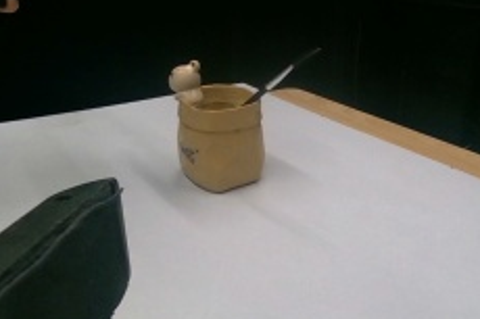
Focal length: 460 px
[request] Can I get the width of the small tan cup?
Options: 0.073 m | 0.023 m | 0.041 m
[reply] 0.073 m
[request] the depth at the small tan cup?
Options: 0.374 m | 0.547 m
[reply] 0.374 m
